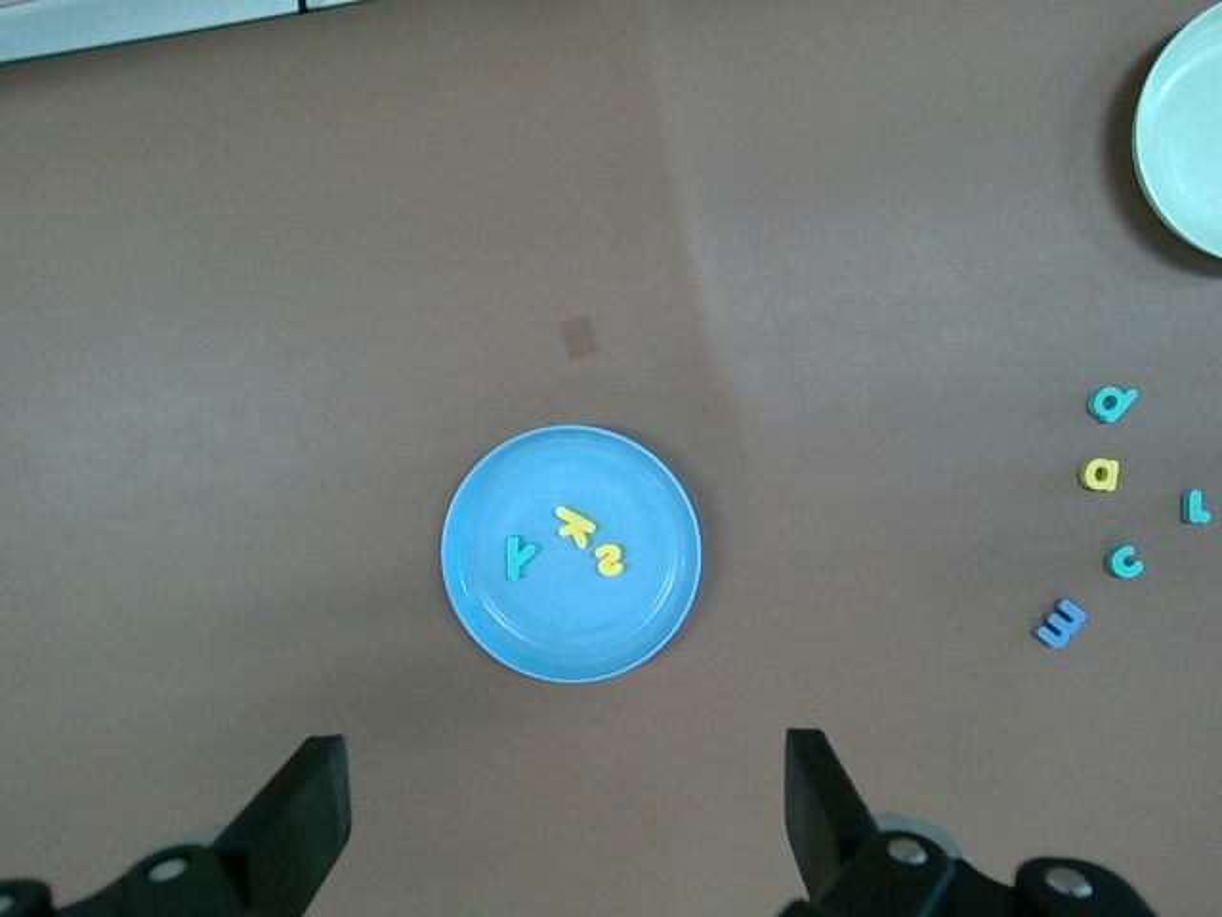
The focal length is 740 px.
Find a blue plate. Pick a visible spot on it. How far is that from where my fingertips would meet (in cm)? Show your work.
Where the fingertips would meet: pixel (570, 746), depth ~ 16.4 cm
Blue plate: pixel (478, 612), depth ~ 57.7 cm
Forward = object depth - fingertip depth = 57.7 - 16.4 = 41.3 cm
Right of the fingertips ~ -9.8 cm
Down from the fingertips ~ 5.1 cm
Distance = sqrt(forward**2 + right**2 + down**2) = sqrt(41.3**2 + (-9.8)**2 + 5.1**2) = 42.8 cm
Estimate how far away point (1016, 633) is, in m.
0.583
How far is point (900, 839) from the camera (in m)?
0.107
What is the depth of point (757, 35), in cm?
56.4
